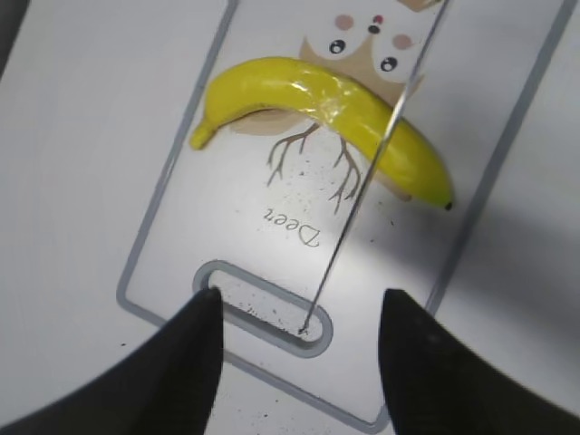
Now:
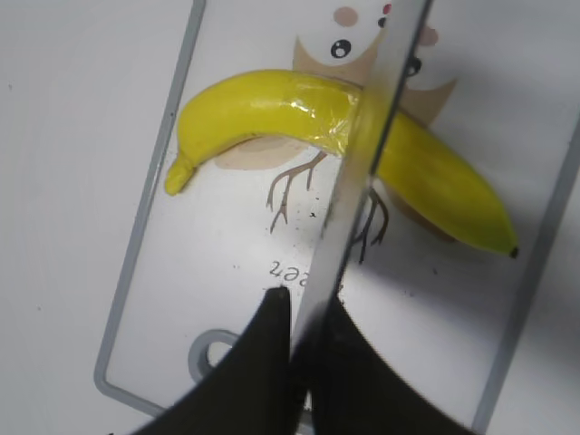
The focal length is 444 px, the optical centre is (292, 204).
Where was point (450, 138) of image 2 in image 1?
[414, 123]
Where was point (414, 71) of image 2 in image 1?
[391, 67]
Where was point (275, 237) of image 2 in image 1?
[271, 190]
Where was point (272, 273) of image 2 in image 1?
[266, 218]
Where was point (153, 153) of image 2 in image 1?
[183, 116]
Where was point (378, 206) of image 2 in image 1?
[353, 170]
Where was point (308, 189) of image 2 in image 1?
[301, 154]
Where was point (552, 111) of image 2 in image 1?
[492, 109]
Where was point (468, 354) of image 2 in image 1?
[411, 291]
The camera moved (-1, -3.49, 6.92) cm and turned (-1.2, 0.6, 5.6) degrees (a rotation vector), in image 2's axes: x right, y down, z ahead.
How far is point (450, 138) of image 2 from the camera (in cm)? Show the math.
Match in image 1: (414, 123)
Lens distortion: small
With the camera's turn undone = (414, 123) rotated by (1.2, -0.6, -5.6) degrees = (401, 102)
Shift in x = 401 - 450 = -49 px
Pixels from centre = 401 - 292 = 109 px
Depth = (focal length * move right - pixels from centre * move ahead) / shift = (444 * (-1) - 109 * 6.92) / (-49) = (-444 - 754.28) / (-49) = -1198.28 / (-49) = 24.5 cm
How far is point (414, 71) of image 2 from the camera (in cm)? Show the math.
Match in image 1: (391, 67)
Lens distortion: small
With the camera's turn undone = (391, 67) rotated by (1.2, -0.6, -5.6) degrees = (372, 48)
Shift in x = 372 - 414 = -42 px
Pixels from centre = 372 - 292 = 80 px
Depth = (focal length * move right - pixels from centre * move ahead) / shift = (444 * (-1) - 80 * 6.92) / (-42) = (-444 - 553.6) / (-42) = -997.6 / (-42) = 23.8 cm
